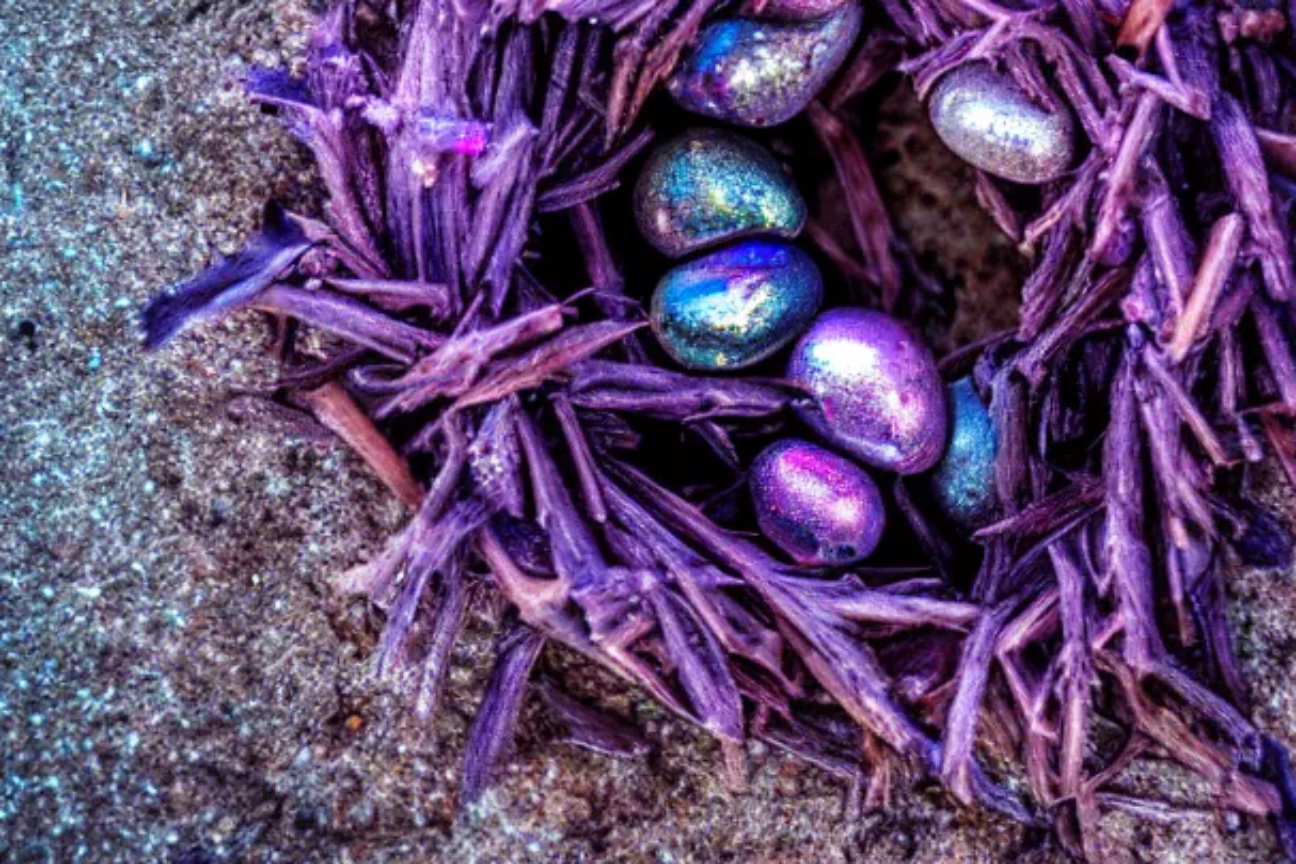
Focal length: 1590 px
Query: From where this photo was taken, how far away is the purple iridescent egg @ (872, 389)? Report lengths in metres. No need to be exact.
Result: 0.18 m
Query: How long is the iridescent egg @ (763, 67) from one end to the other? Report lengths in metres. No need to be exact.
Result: 0.02 m
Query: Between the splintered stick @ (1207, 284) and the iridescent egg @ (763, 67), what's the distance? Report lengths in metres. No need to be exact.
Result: 0.05 m
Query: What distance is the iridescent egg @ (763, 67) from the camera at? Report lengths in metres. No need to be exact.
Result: 0.17 m
